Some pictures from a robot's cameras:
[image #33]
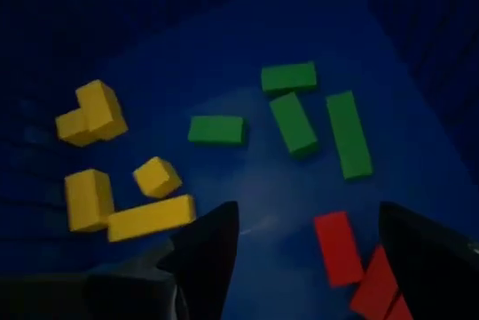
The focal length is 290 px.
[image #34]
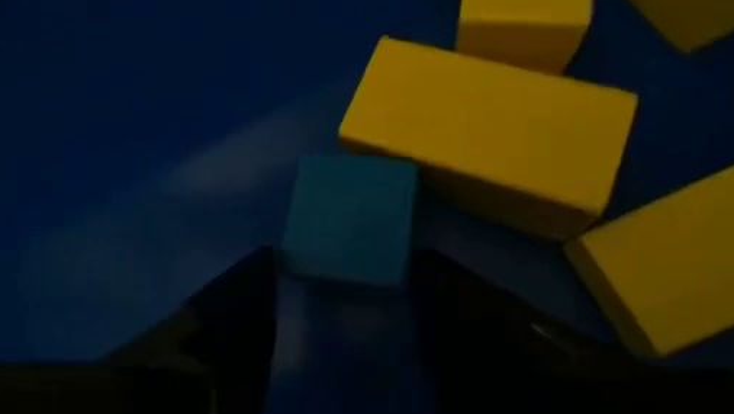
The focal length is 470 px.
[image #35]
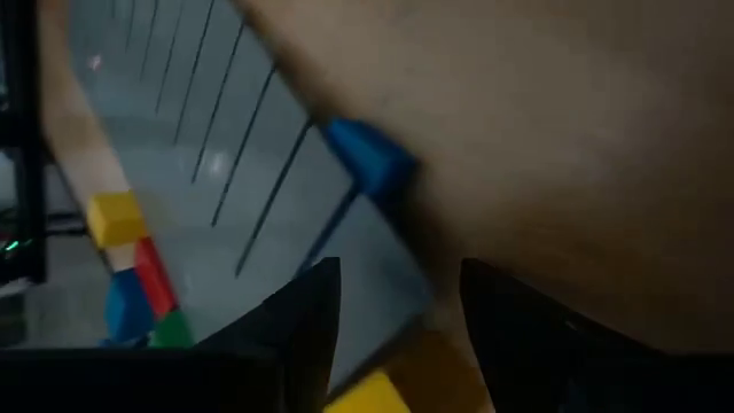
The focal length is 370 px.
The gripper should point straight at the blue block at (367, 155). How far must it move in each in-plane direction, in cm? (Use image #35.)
left: 1.1 cm / up: 2.9 cm
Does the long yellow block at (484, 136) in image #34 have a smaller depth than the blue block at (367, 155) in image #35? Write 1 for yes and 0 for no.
1
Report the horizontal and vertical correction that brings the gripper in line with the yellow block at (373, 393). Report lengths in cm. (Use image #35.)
left: 0.9 cm / down: 3.8 cm
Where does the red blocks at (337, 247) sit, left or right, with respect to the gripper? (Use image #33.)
right
